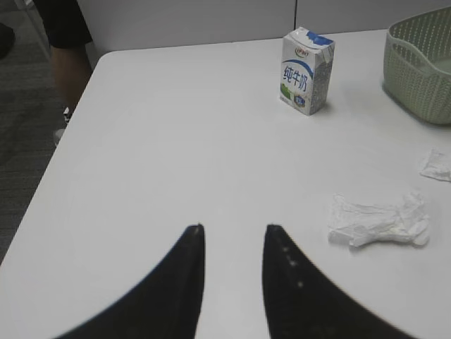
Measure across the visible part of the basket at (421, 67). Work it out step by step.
Real size ≈ 15.1 cm
Edge pixels: (417, 15), (417, 117)
Apparent size = 117 − 15 = 102 px
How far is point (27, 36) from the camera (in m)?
2.279
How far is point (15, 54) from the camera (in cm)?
211.6
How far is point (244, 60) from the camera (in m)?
0.639
